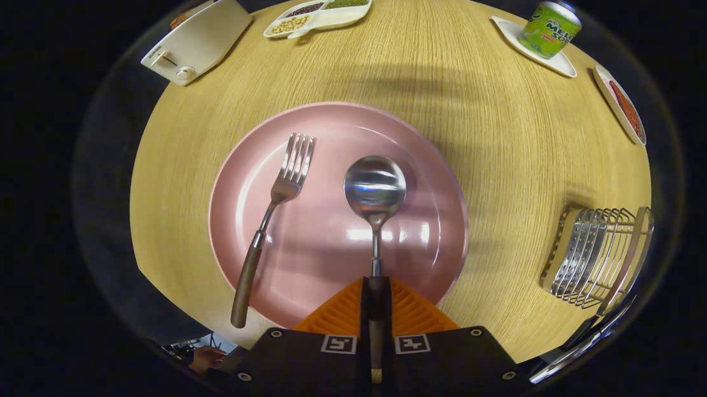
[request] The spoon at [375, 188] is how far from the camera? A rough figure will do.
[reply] 0.14 m.
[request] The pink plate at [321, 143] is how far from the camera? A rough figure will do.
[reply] 0.17 m.
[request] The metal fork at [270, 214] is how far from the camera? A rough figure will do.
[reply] 0.17 m.
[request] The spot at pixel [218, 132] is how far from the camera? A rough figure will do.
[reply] 0.21 m.
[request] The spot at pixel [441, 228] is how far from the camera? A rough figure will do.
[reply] 0.14 m.
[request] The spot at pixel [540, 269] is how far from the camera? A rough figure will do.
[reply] 0.13 m.
